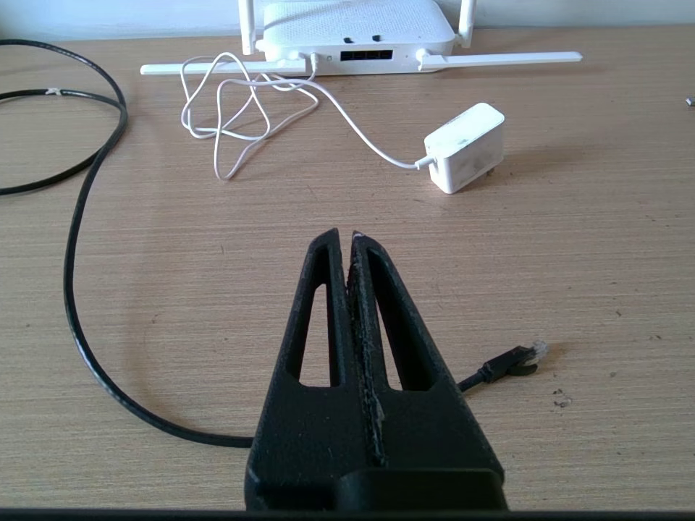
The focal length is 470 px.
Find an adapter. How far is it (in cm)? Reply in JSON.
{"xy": [465, 147], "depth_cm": 37.9}
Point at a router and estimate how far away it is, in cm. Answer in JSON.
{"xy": [355, 32], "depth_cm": 52.4}
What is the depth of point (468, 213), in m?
0.382
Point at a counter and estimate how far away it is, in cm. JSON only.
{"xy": [638, 275], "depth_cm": 33.7}
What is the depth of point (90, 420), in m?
0.278
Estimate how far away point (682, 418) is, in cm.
26.5
